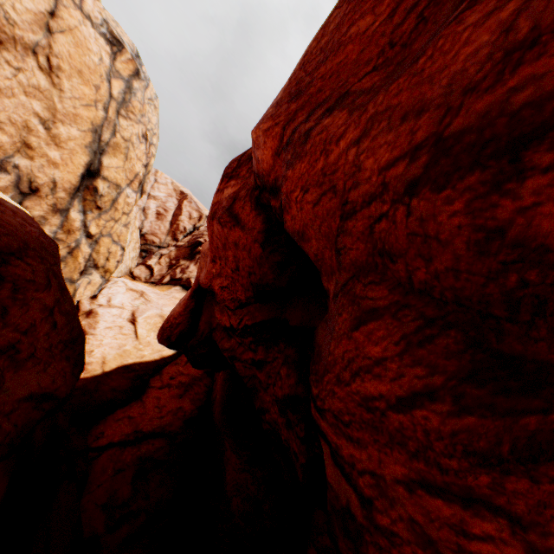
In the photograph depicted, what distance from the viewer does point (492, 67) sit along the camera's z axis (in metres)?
1.52

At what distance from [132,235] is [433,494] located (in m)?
33.9

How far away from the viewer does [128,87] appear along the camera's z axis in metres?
17.6

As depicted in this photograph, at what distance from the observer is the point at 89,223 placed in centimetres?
1739

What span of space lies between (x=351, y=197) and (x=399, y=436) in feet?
6.49

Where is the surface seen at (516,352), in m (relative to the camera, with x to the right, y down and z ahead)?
(1.42, 0.45, 1.65)

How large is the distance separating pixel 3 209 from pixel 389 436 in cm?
480

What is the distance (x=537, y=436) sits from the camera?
1.50 meters

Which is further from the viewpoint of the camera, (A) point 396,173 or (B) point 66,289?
(B) point 66,289

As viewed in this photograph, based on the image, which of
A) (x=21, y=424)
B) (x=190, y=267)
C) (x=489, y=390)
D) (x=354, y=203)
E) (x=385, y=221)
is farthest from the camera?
(x=190, y=267)

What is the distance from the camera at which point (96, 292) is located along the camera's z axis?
19.1 meters

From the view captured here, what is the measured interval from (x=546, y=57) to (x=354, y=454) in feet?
9.88

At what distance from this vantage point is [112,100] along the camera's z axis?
1669 cm

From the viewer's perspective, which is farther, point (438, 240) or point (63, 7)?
point (63, 7)

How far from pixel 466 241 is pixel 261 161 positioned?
3.12 meters

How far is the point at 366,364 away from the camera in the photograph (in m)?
2.34

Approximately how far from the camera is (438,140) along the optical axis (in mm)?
1692

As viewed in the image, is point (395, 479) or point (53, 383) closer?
point (395, 479)

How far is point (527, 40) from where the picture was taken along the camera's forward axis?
1391 mm

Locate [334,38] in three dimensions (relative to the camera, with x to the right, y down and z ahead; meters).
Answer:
(0.69, -2.85, 3.31)

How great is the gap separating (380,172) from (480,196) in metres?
0.85

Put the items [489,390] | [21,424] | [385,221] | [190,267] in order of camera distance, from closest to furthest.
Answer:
[489,390]
[385,221]
[21,424]
[190,267]

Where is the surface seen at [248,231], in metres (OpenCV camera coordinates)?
(-0.49, -0.80, 4.86)
